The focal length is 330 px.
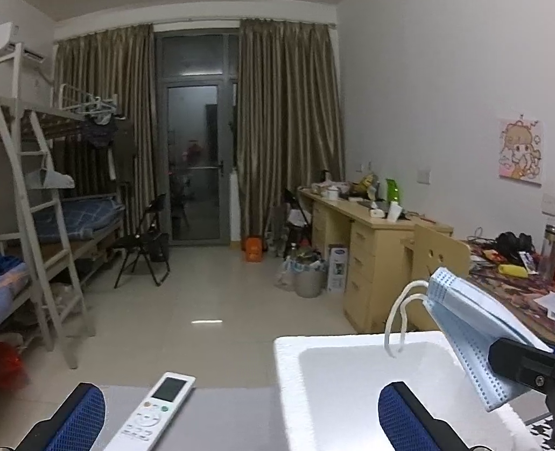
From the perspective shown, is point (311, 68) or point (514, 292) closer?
point (514, 292)

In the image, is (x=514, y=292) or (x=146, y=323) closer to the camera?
(x=514, y=292)

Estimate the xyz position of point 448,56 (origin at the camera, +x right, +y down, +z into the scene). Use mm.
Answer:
(1103, -1133, 1731)

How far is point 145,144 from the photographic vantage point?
338.2 centimetres

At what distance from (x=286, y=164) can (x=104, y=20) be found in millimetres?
2857

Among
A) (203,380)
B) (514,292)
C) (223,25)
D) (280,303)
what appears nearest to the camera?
(514,292)

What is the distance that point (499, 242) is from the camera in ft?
3.99

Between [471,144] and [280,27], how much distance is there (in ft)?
8.94

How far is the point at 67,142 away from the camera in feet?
10.49

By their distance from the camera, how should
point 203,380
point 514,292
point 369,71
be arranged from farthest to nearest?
point 369,71
point 203,380
point 514,292

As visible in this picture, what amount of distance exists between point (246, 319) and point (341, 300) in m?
0.81

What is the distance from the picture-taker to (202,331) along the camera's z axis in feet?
6.48

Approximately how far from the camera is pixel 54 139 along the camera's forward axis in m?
3.11

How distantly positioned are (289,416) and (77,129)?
3.23 m

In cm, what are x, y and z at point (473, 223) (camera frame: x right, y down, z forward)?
(112.1, -6.4, 166.0)

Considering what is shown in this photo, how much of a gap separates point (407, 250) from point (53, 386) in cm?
187.3

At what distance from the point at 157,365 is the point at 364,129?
2.79 m

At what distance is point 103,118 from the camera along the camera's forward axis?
2.44 metres

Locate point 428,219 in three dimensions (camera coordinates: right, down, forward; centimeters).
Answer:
(100.0, -7.2, 204.1)

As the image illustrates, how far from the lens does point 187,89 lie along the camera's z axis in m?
3.56

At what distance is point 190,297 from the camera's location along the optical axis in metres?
2.46

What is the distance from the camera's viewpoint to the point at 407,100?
232.1cm

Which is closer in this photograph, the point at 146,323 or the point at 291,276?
the point at 146,323
